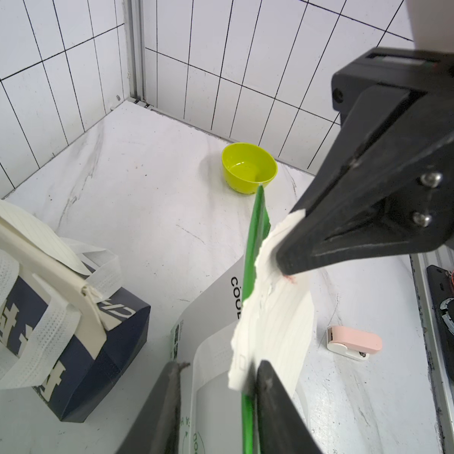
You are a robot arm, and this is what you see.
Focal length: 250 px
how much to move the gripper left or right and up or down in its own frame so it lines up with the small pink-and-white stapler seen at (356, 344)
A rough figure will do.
19cm to the right, 20cm down.
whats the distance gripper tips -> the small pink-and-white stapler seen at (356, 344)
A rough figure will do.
33cm.
